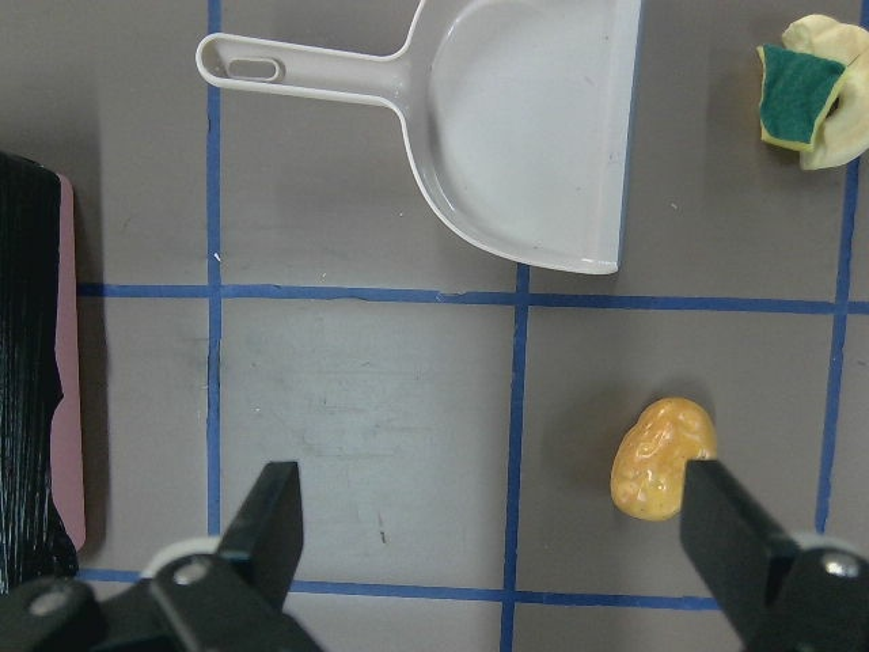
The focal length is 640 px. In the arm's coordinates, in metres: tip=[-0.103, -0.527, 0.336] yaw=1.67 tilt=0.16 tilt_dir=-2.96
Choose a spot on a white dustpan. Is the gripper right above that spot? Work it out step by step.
White dustpan: at (530, 136)
Spot straight below the gripper: (477, 352)
Gap right in the picture ≈ 0.041 m
Gap up in the picture ≈ 0.162 m
Picture right, in the arm's axes = (cos(yaw), sin(yaw)) = (cos(1.67), sin(1.67)) = (-0.099, 0.995)
Picture up, in the arm's axes = (-sin(yaw), cos(yaw)) = (-0.995, -0.099)
Move = gap right × picture right + gap up × picture up = 0.041 × (-0.099, 0.995) + 0.162 × (-0.995, -0.099) = (-0.165, 0.025) m
Target = tip + move = (-0.103, -0.527) + (-0.165, 0.025) = (-0.268, -0.502) m
Distance to move = √((-0.165)² + 0.025²) = 0.167 m
Lined up (within 0.02 m)? 0.167 ≥ 0.02, so no
